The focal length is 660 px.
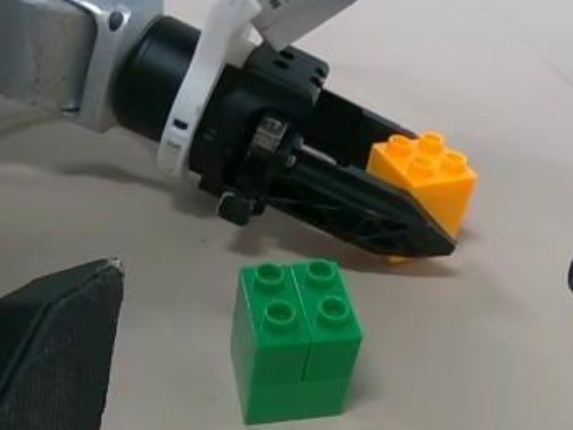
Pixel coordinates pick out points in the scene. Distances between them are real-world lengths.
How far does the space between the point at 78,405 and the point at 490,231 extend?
0.233 m

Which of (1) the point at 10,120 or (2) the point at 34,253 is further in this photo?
(1) the point at 10,120

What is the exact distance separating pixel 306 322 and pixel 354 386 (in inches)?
1.64

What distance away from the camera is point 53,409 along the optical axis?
0.240ft

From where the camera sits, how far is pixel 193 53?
0.239m

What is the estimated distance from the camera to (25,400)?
6.7 cm

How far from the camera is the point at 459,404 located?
0.210 m

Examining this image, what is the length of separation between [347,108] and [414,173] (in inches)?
1.83

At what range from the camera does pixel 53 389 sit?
7.3cm

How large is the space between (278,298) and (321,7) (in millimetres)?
98

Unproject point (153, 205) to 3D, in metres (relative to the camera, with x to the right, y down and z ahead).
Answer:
(-0.054, -0.004, 0.269)

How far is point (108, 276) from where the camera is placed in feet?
0.306

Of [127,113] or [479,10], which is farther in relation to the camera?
[479,10]

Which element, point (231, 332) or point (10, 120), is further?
point (10, 120)

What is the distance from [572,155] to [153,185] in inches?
8.59

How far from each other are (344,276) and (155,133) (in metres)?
0.090

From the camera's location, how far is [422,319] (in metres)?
0.237

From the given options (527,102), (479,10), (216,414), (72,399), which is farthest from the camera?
(479,10)

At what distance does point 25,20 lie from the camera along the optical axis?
21.9 cm

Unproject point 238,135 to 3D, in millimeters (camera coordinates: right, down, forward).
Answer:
(-17, -28, 234)

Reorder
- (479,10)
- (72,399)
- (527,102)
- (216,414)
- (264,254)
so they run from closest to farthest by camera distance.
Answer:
(72,399)
(216,414)
(264,254)
(527,102)
(479,10)

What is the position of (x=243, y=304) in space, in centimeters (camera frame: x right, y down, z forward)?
(-1.3, 2.6, 19.3)

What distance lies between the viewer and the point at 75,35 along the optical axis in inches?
8.93
